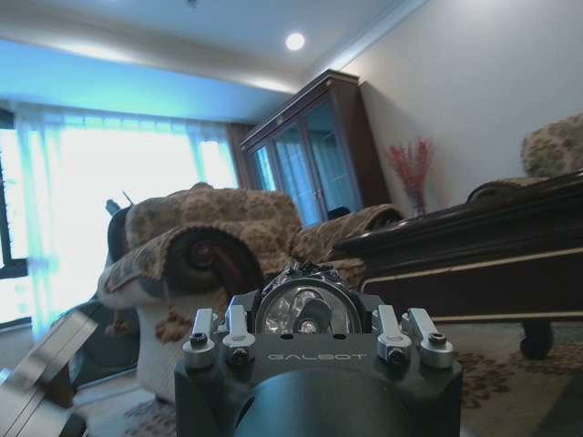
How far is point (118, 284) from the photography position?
131.8 cm

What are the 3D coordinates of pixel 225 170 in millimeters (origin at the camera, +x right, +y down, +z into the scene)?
(-764, -633, 4347)

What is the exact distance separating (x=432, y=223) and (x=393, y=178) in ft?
9.043

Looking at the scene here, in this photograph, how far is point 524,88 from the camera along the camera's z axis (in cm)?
243.3

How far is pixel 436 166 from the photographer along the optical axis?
294.9 centimetres

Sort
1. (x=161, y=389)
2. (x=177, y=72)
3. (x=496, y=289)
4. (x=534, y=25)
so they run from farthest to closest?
(x=177, y=72)
(x=534, y=25)
(x=161, y=389)
(x=496, y=289)

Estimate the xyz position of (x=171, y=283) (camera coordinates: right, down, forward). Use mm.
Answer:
(-335, 174, 1027)

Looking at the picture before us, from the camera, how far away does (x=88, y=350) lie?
233.9 cm

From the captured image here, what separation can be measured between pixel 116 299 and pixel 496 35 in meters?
2.944

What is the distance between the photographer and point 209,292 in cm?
111.2

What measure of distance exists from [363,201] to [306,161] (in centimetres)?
76.6

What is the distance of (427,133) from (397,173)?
0.423m

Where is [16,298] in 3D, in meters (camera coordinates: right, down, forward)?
(-2.258, 0.624, 2.951)

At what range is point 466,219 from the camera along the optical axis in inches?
24.26

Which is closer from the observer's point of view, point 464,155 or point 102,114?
point 464,155

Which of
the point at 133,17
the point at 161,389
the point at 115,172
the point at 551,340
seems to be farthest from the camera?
the point at 115,172

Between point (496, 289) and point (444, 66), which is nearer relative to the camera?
point (496, 289)

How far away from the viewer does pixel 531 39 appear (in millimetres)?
2385

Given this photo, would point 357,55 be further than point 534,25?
Yes

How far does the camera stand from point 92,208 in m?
3.368

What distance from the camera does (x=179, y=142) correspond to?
4081 millimetres

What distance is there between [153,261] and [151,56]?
258.3 cm

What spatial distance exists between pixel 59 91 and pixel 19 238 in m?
1.320
